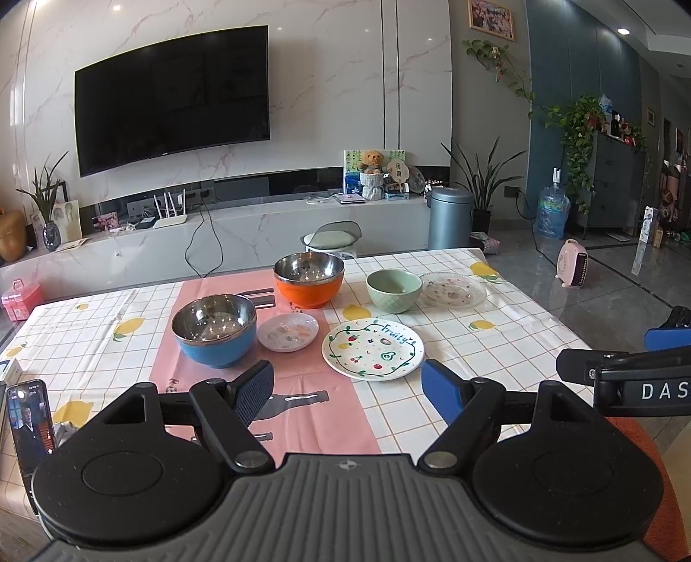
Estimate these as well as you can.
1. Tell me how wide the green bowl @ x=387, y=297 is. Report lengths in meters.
0.086 meters
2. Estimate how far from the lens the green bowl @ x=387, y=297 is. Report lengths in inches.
19.4 inches
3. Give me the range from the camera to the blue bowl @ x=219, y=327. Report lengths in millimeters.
438 millimeters
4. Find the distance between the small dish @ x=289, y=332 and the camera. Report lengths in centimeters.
48.7 centimeters
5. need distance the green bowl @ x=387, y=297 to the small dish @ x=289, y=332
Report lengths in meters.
0.161 meters
